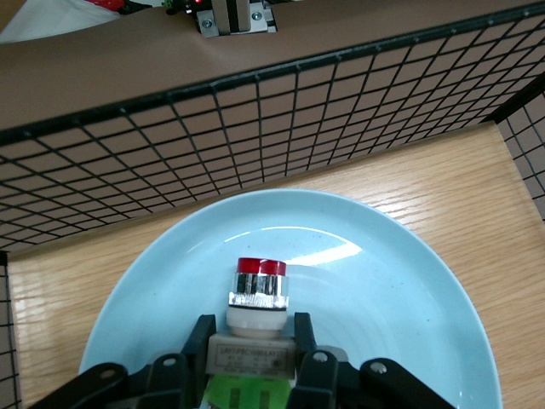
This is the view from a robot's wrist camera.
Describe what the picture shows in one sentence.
A black gripper holds a red-topped push-button switch over a light blue plate, which sits on a wood-look surface bordered by black wire mesh.
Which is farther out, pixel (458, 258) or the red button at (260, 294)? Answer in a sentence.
In this photo, of pixel (458, 258) and the red button at (260, 294), the more distant one is pixel (458, 258).
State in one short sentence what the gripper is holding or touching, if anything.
The gripper is holding a push-button switch with a red top and a green base.
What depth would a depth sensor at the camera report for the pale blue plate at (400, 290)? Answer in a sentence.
The estimated depth of the pale blue plate at (400, 290) from the camera is 16.5 cm.
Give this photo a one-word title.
Gripping
